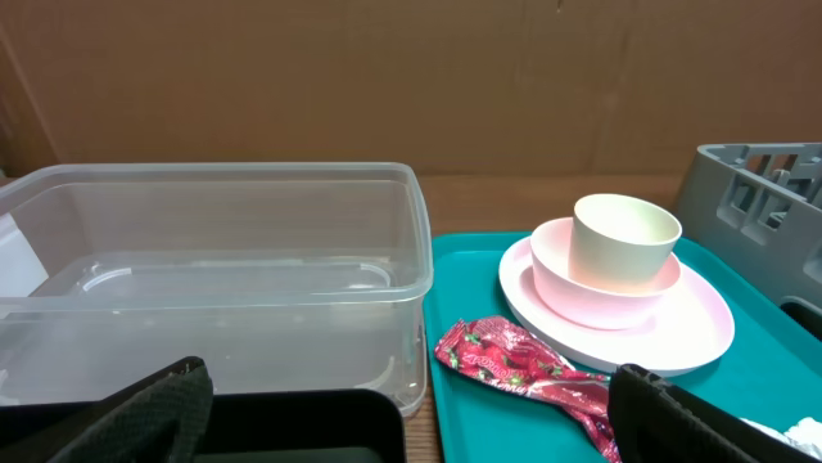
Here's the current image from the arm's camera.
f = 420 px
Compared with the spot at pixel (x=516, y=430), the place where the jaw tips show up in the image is higher.
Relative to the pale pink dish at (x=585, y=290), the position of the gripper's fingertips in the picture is lower.
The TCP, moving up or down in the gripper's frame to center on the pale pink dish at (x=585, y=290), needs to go 10.4 cm down.
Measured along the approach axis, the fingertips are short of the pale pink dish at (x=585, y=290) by 19.1 cm.
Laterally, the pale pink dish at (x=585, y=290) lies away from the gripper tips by 13.1 cm to the right.
